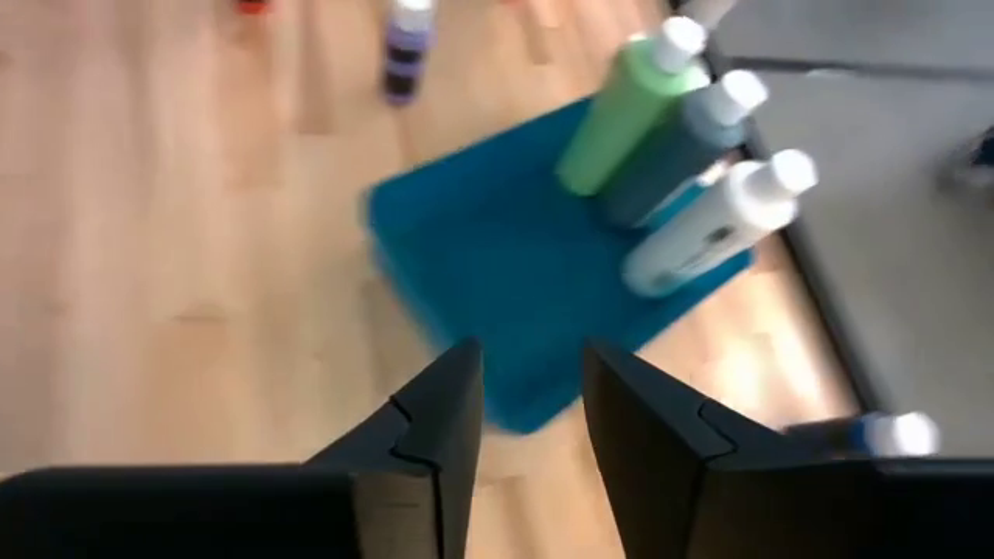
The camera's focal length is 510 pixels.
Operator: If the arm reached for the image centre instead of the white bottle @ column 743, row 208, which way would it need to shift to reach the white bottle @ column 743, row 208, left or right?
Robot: Right.
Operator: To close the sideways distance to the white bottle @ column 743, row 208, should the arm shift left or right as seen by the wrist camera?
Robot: Right.
